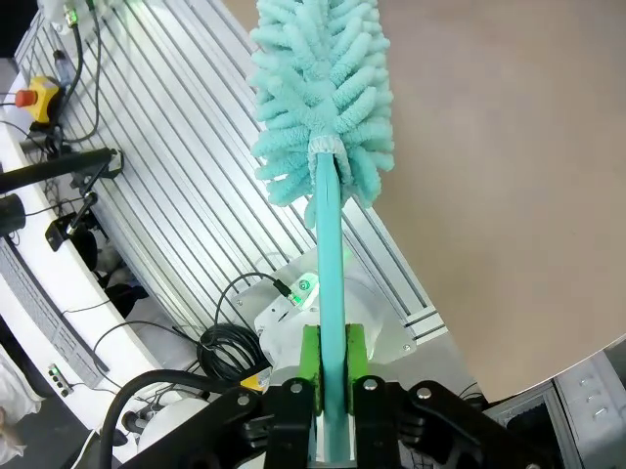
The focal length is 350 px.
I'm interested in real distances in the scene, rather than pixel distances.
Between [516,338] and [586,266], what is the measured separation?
0.122m

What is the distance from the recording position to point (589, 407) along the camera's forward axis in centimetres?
97.0

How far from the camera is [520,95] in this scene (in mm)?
279

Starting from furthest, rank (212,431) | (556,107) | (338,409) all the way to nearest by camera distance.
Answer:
(556,107)
(338,409)
(212,431)

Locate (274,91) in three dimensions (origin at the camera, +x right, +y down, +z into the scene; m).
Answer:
(-0.014, -0.058, 0.125)

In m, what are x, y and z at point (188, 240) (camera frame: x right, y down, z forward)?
(-0.219, -0.003, 0.601)

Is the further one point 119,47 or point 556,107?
point 119,47

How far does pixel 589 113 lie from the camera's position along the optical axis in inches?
10.30

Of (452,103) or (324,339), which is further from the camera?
(452,103)

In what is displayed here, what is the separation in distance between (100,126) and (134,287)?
0.341m

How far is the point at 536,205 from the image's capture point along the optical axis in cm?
31.2

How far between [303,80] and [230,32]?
0.432 m

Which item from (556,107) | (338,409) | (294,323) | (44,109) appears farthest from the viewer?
(44,109)

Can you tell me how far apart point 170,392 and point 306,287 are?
0.339m

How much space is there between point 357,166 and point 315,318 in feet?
1.144

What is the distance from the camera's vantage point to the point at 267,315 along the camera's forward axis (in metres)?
0.579

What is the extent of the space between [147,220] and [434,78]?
1.774ft

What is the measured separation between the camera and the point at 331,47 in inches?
5.17

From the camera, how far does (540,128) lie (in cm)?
28.4

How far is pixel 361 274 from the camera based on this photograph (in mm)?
534

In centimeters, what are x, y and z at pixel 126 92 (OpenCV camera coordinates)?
(-33.0, -26.9, 52.9)

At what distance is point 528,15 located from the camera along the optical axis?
0.806 ft
